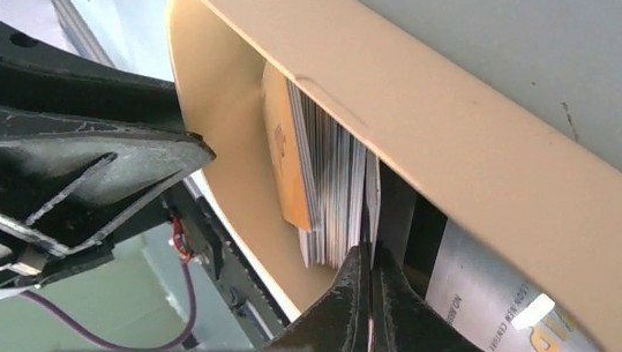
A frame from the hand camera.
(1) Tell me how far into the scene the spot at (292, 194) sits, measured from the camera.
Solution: 18.8 centimeters
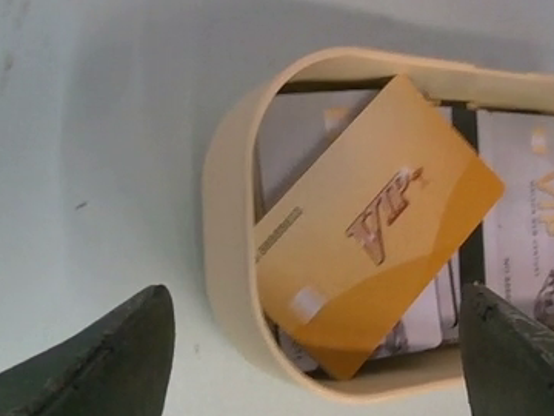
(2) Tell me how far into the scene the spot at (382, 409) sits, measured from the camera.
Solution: 23.9 centimeters
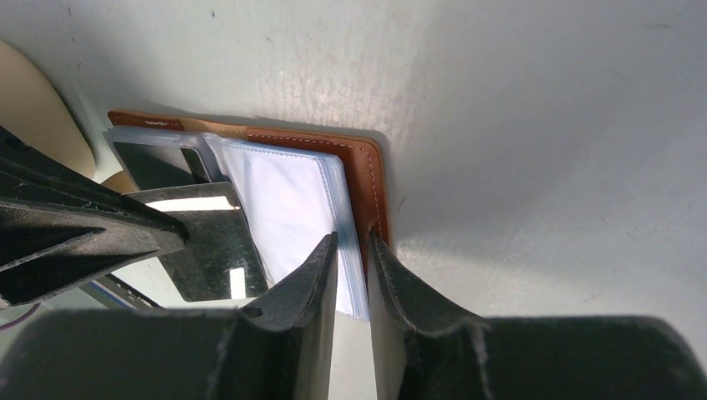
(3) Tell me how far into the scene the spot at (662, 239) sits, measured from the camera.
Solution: 9.7 centimeters
